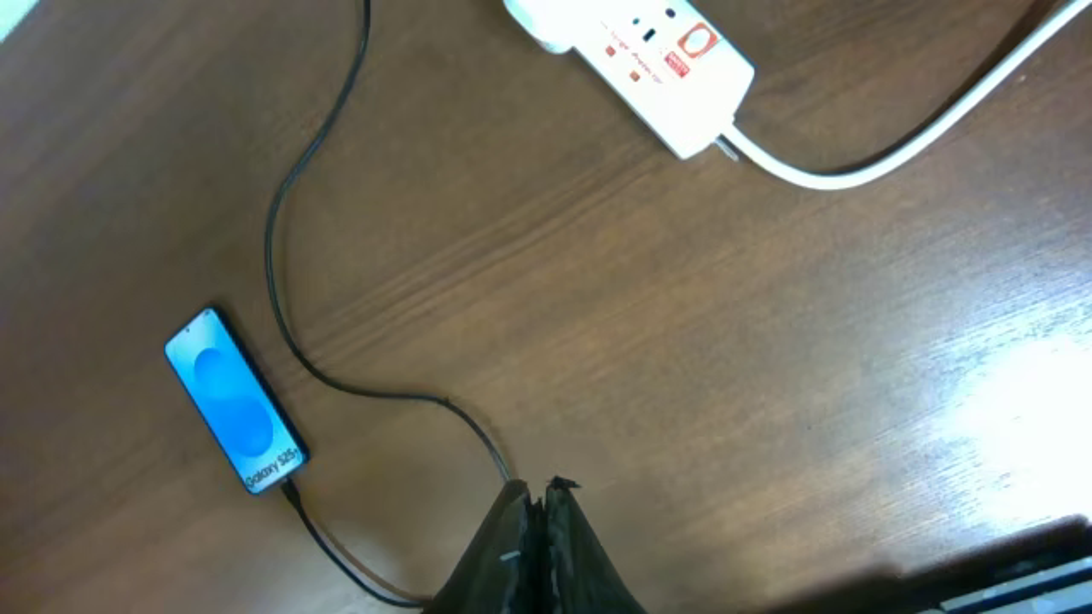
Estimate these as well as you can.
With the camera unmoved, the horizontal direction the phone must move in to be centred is right.
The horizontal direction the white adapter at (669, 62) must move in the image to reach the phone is left.
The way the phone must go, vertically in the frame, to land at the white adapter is up.
